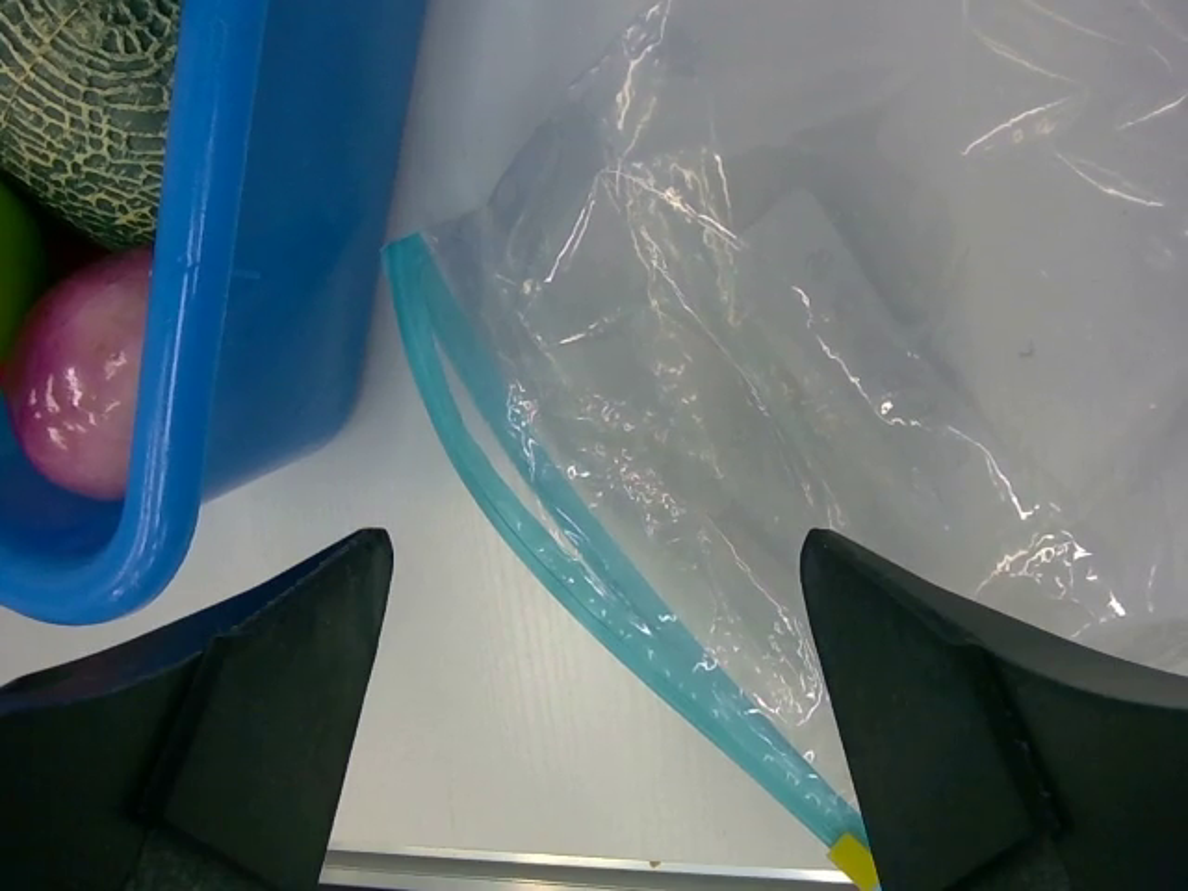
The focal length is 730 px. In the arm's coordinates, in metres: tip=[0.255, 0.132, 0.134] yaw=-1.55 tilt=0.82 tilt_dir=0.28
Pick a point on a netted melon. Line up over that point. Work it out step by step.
Netted melon: pixel (84, 64)
Spot straight below the gripper: (688, 478)
Error right in the image ~ -0.130 m
Error up in the image ~ 0.114 m
Image right, in the arm's axes = (cos(yaw), sin(yaw)) = (cos(-1.55), sin(-1.55)) = (0.021, -1.000)
Image up, in the arm's axes = (-sin(yaw), cos(yaw)) = (1.000, 0.021)
Move = error right * image right + error up * image up = -0.130 * (0.021, -1.000) + 0.114 * (1.000, 0.021) = (0.111, 0.132) m
New position = tip + move = (0.255, 0.132) + (0.111, 0.132) = (0.366, 0.264) m
Length of the move = sqrt(0.111**2 + 0.132**2) = 0.172 m
Lined up before moving (within 0.02 m)? 0.172 >= 0.02, so no
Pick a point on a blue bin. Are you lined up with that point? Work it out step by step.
Blue bin: pixel (290, 88)
Spot straight below the gripper: (688, 478)
Error right in the image ~ -0.079 m
Error up in the image ~ 0.107 m
Image right, in the arm's axes = (cos(yaw), sin(yaw)) = (cos(-1.55), sin(-1.55)) = (0.021, -1.000)
Image up, in the arm's axes = (-sin(yaw), cos(yaw)) = (1.000, 0.021)
Move = error right * image right + error up * image up = -0.079 * (0.021, -1.000) + 0.107 * (1.000, 0.021) = (0.105, 0.081) m
New position = tip + move = (0.255, 0.132) + (0.105, 0.081) = (0.360, 0.213) m
Length of the move = sqrt(0.105**2 + 0.081**2) = 0.133 m
Lined up (within 0.02 m)? 0.133 >= 0.02, so no
